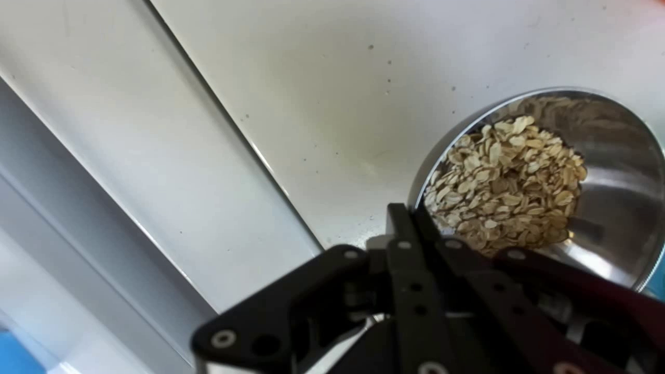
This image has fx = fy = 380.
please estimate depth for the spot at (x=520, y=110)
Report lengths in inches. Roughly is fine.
Looks like 6 in.
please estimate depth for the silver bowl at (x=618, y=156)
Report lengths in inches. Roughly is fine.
Looks like 6 in.
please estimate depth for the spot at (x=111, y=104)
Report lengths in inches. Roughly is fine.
Looks like 8 in.
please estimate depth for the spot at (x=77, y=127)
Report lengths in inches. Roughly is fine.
Looks like 9 in.
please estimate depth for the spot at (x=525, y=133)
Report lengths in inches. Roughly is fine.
Looks like 7 in.
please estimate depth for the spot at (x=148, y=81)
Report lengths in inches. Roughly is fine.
Looks like 8 in.
